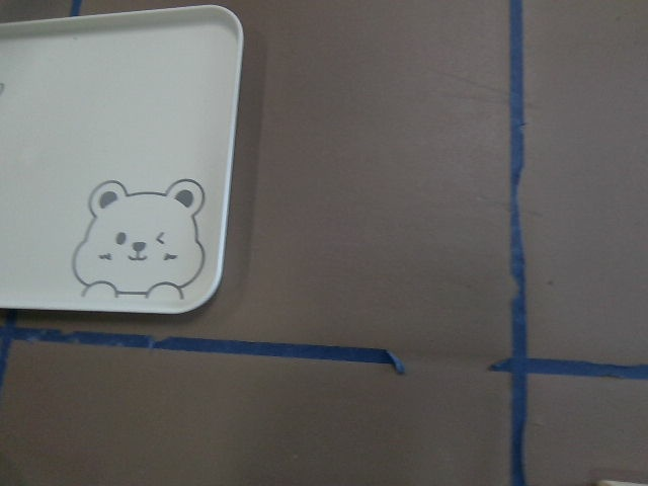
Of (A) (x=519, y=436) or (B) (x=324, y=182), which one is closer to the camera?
(A) (x=519, y=436)

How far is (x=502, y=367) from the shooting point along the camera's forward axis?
0.322 m

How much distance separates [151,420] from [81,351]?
81mm

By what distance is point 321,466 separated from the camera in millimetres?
324

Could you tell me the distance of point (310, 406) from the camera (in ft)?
1.098

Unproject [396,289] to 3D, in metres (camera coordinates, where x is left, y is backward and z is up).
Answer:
(-0.052, -0.345, -0.035)

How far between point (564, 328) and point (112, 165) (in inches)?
14.94

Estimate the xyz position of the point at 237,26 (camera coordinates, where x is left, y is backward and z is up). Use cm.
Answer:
(7.8, -41.3, 19.0)

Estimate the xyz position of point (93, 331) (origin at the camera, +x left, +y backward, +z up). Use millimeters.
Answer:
(184, -371, -72)

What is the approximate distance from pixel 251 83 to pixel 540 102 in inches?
9.28

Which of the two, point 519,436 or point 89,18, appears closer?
point 519,436

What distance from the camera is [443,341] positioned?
0.332 meters

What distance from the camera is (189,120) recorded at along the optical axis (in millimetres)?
404

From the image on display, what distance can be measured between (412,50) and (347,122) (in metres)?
0.083

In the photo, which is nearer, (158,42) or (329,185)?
(329,185)

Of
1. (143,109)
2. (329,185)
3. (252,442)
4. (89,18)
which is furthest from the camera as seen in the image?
(89,18)

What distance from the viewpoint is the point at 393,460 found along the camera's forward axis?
31.8 cm

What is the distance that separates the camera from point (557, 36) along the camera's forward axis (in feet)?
1.227

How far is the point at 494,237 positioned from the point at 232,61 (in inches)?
10.52

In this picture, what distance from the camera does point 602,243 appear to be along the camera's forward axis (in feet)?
1.090

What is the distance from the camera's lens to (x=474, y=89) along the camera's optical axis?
1.226 ft

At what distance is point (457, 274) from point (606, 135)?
15.5 centimetres

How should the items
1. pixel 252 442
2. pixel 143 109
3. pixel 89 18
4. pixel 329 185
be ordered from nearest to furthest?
pixel 252 442 → pixel 329 185 → pixel 143 109 → pixel 89 18
